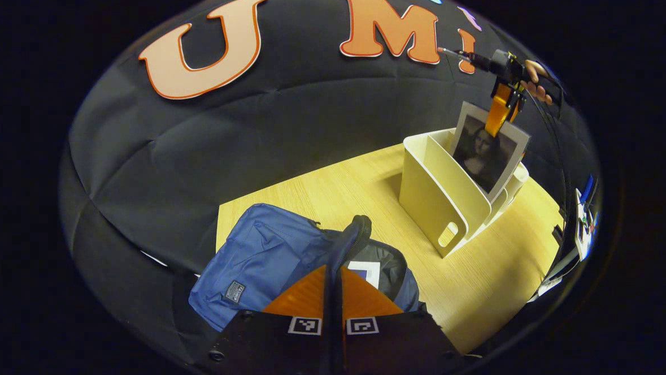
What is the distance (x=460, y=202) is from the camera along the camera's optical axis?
0.327 m

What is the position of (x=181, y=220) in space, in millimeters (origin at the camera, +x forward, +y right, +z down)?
(414, -479, 113)

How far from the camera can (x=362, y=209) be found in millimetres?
459

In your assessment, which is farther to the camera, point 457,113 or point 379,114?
point 457,113

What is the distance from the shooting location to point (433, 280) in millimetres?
289

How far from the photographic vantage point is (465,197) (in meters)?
0.307

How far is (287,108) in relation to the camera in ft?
1.269

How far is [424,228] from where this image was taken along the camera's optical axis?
0.373 metres

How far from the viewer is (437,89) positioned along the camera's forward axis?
18.64 inches

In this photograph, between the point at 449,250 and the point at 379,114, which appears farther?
the point at 379,114

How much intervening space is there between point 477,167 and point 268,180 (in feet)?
1.859

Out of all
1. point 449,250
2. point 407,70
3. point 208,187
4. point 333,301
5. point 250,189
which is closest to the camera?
point 333,301

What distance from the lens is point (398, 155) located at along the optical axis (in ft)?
1.985

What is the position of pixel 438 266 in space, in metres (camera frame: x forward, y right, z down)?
(0.311, 0.234, 0.191)

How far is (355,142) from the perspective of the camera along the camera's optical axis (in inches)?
21.98

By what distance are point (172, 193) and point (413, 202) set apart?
659 millimetres

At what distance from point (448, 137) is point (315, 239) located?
430 mm

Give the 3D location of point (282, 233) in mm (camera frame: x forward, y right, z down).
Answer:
(317, -93, 96)

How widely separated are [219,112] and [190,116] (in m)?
0.078

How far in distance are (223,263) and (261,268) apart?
0.080 metres

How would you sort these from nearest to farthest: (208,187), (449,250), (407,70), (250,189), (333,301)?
(333,301) < (449,250) < (407,70) < (208,187) < (250,189)

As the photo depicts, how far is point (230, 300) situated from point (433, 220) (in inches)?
16.44

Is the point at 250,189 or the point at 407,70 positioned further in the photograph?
the point at 250,189
